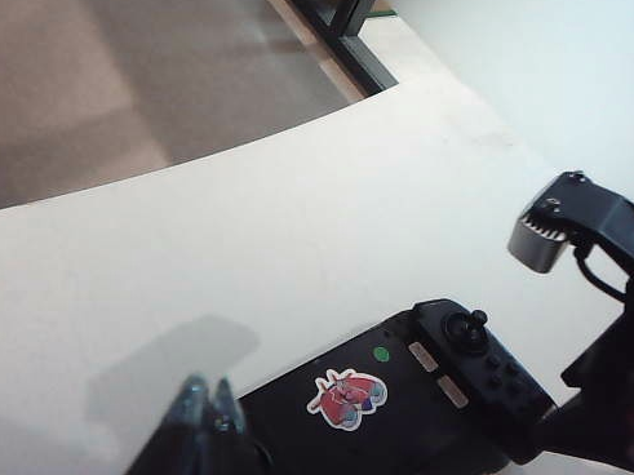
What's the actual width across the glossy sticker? 3.5 cm
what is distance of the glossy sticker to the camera 33.9 cm
